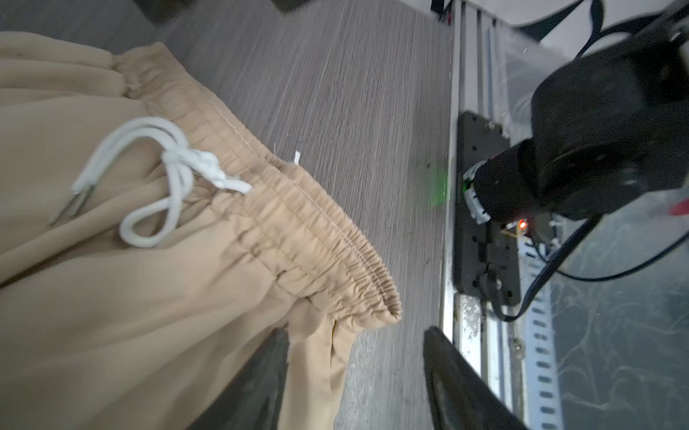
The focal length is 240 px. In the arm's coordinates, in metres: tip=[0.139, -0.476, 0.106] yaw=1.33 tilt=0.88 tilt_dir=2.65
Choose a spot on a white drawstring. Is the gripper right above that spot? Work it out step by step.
White drawstring: pixel (180, 158)
Spot straight below the gripper: (318, 331)
Offset right in the picture ≈ -0.088 m
Offset up in the picture ≈ 0.087 m
Picture right, in the arm's axes = (cos(yaw), sin(yaw)) = (cos(1.33), sin(1.33)) = (0.238, 0.971)
Picture up, in the arm's axes = (-sin(yaw), cos(yaw)) = (-0.971, 0.238)
Move = offset right × picture right + offset up × picture up = -0.088 × (0.238, 0.971) + 0.087 × (-0.971, 0.238) = (-0.105, -0.065) m
Goal = tip + move = (0.139, -0.476) + (-0.105, -0.065) = (0.034, -0.541) m
Length of the move = √((-0.105)² + (-0.065)²) = 0.123 m
Lined up (within 0.02 m)? 0.123 ≥ 0.02, so no
